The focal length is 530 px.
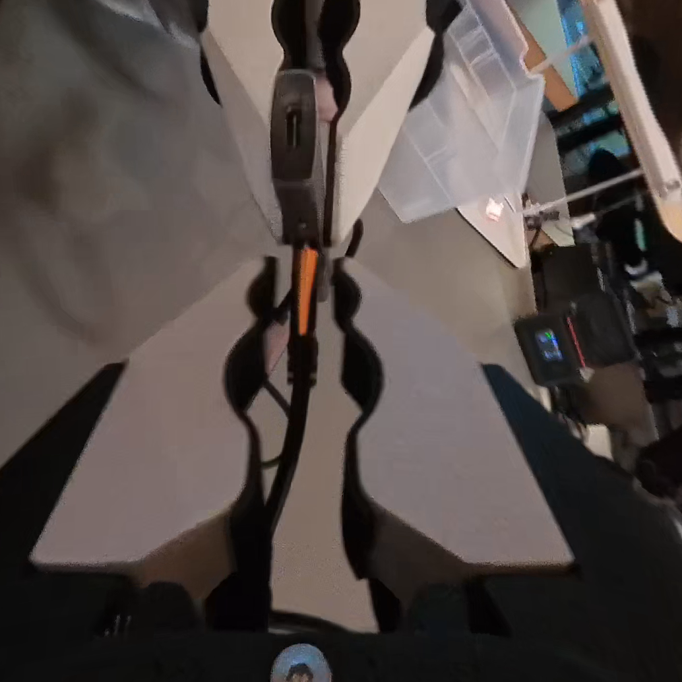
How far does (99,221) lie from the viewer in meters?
0.240

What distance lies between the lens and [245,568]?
0.258 meters

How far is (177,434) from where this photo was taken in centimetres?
8.1

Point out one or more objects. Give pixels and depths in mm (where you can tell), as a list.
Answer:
- orange connector (307,286): 127 mm
- clear plastic box (469,144)
- black usb-c cable (297,415)
- hub (292,144): 111 mm

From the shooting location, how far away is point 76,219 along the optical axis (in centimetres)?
23.1
